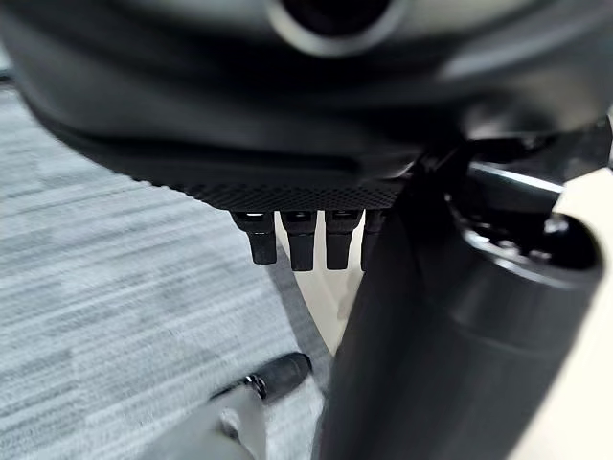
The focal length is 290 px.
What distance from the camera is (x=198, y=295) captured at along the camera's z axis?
0.628 m

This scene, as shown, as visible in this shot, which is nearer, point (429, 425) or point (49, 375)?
point (429, 425)

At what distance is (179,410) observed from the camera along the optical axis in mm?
520

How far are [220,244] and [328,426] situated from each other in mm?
663

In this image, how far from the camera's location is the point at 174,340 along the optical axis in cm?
57.7

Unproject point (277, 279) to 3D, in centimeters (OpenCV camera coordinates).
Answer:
(-10.1, 8.8, 67.2)

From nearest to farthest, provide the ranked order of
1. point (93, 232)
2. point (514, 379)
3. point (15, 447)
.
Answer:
point (514, 379) → point (15, 447) → point (93, 232)

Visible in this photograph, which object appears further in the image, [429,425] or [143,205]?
[143,205]

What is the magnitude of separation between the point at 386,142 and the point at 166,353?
642mm

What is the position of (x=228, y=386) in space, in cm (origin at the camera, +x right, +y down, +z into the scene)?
(-17.5, 27.6, 55.2)

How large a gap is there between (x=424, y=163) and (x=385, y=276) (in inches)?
0.98

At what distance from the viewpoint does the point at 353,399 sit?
67 millimetres

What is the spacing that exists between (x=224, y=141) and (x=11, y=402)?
749 mm

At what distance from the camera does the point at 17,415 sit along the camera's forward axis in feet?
1.601

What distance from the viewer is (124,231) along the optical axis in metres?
0.676

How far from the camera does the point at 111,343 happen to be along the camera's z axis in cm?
55.8

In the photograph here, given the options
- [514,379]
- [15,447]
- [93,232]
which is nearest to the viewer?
[514,379]

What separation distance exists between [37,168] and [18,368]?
49.0 cm

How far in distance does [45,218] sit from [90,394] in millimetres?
420

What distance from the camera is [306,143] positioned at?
5.7cm

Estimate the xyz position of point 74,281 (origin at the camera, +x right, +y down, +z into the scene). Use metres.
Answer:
(-0.513, 0.083, 0.603)

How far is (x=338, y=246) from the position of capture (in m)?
0.161
